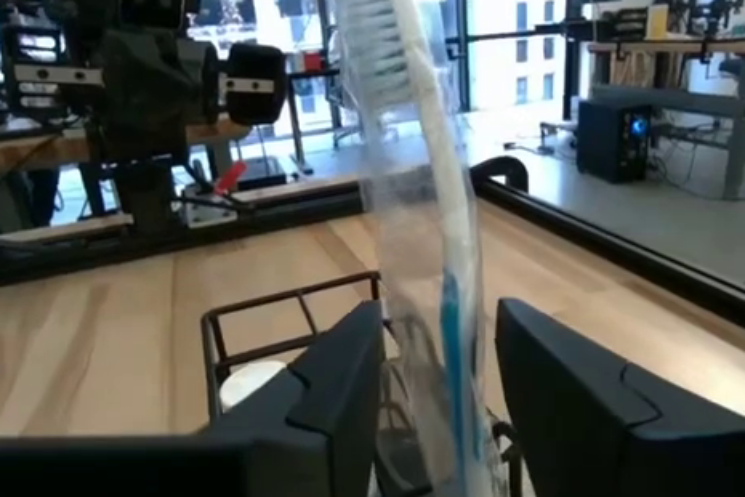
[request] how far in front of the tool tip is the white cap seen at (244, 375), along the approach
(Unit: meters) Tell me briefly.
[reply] The approach-axis offset between the TCP and the white cap seen at (244, 375) is 0.041m.
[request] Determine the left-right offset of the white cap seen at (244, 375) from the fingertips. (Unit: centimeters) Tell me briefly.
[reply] Taken left-right from the claw, the white cap seen at (244, 375) is located 5.9cm left.
